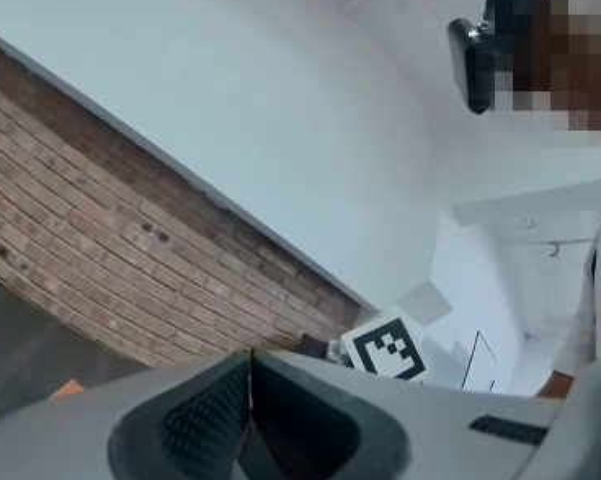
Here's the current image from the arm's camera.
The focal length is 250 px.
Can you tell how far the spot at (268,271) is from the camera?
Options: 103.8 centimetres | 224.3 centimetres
103.8 centimetres
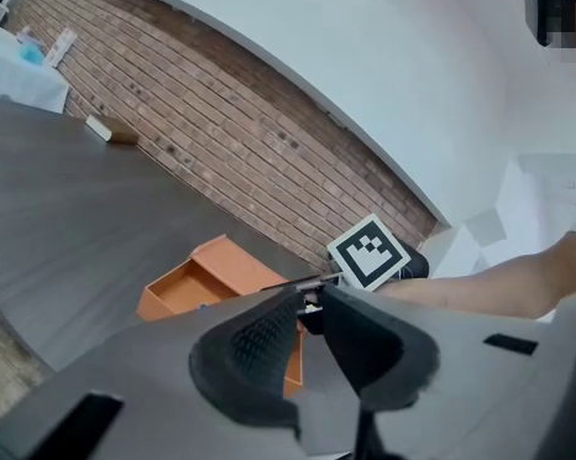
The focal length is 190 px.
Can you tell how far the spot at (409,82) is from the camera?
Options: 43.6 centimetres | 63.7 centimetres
63.7 centimetres
